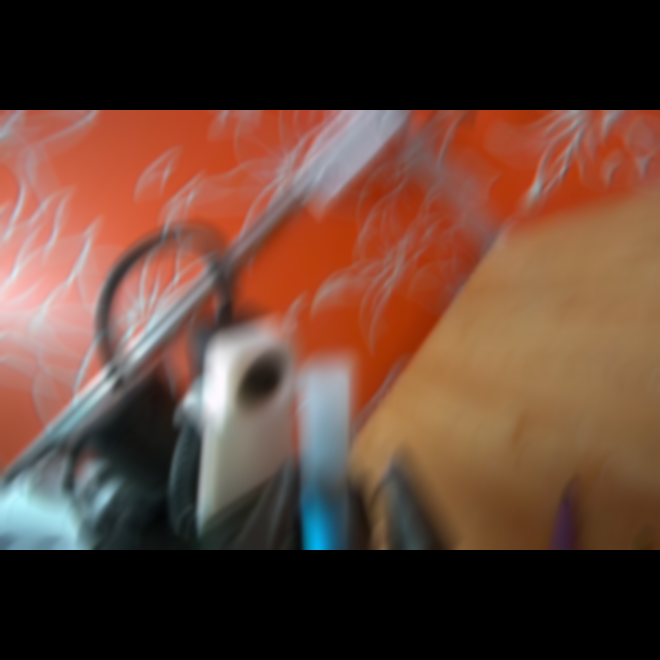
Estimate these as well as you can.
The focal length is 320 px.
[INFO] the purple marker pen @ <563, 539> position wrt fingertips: right 7.2 inches / down 7.8 inches / forward 3.3 inches
